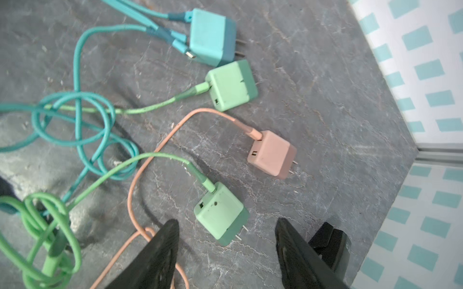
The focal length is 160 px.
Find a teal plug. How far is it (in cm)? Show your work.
Location: (213, 30)
Edge pixels: (189, 36), (236, 39)
Span in pixels = sqrt((236 - 189)^2 + (39 - 36)^2) = 47 px
Actual span ≈ 4.8 cm
Distance from the camera = focal length * actual span / span in pixels = 160 * 4.8 / 47 = 16.3 cm
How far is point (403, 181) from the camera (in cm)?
36.1
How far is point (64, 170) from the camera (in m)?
0.142
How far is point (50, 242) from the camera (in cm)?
11.8
